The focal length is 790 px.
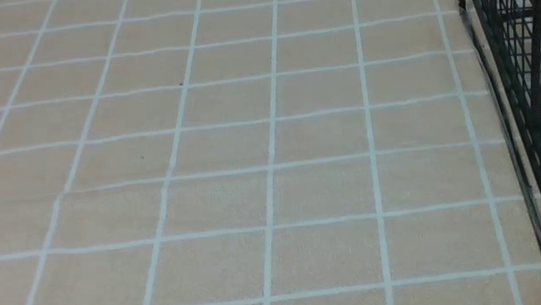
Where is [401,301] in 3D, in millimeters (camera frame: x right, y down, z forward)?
(51, 58, 302)

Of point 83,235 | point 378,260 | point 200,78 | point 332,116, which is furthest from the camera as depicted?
point 200,78

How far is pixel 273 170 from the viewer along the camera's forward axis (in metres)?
0.38

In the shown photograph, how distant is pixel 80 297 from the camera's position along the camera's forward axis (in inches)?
13.25

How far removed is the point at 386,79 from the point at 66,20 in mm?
224

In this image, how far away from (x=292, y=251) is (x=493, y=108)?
0.13 meters

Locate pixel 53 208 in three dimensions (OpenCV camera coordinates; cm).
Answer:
(-10.0, 2.6, 38.4)

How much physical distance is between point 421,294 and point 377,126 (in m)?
0.11

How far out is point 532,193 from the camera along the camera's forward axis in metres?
0.33

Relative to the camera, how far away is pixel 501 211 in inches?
12.95

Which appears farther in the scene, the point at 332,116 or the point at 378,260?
the point at 332,116

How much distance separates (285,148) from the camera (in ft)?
1.28

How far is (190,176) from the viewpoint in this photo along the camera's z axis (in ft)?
1.26

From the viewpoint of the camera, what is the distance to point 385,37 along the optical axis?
17.75 inches

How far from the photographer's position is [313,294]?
1.030 feet

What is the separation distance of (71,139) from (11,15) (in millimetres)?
162

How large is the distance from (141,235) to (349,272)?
98 mm

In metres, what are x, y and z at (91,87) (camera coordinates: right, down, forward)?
(-0.100, -0.036, 0.463)

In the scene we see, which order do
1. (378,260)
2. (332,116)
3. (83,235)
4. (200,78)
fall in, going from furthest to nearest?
(200,78), (332,116), (83,235), (378,260)

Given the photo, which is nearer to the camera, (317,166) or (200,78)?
(317,166)

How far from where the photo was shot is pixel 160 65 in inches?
18.45

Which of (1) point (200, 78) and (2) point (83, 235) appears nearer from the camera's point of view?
(2) point (83, 235)

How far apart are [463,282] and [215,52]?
0.23 metres
